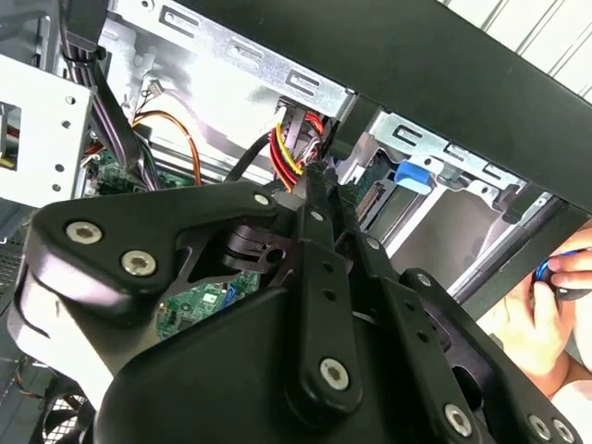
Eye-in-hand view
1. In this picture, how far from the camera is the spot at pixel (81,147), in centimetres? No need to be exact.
Around 15 centimetres
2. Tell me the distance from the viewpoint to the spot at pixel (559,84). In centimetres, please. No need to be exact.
Around 13 centimetres
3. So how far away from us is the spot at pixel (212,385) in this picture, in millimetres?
Around 61 millimetres
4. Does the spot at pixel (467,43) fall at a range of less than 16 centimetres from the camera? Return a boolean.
True
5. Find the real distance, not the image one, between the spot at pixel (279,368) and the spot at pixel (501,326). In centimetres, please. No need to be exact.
Around 47 centimetres
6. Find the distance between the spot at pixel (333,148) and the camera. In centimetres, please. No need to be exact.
Around 14 centimetres
